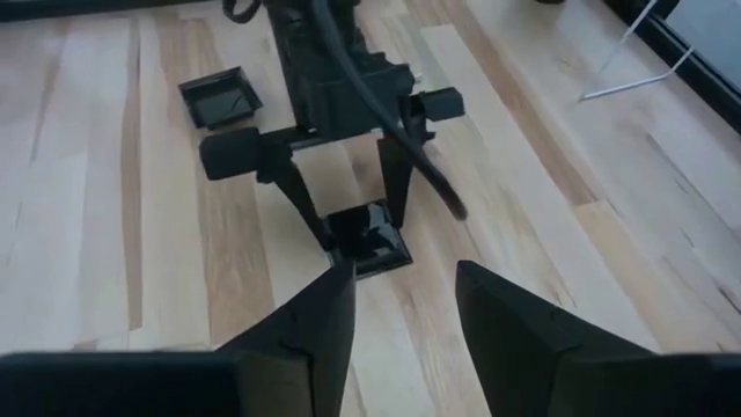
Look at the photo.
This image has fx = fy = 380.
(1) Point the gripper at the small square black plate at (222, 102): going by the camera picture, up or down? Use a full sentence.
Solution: For the jaws to point directly at the small square black plate at (222, 102), the camera frame direction is up.
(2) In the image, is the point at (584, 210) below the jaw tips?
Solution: No.
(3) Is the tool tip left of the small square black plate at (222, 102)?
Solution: No.
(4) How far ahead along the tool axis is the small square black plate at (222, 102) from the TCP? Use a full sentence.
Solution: The forward distance from the fingertips along the gripper's pointing direction to the small square black plate at (222, 102) is 28.1 cm.
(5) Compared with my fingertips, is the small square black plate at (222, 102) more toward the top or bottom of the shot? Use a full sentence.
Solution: The small square black plate at (222, 102) is nearer the top of the shot than the fingertips.
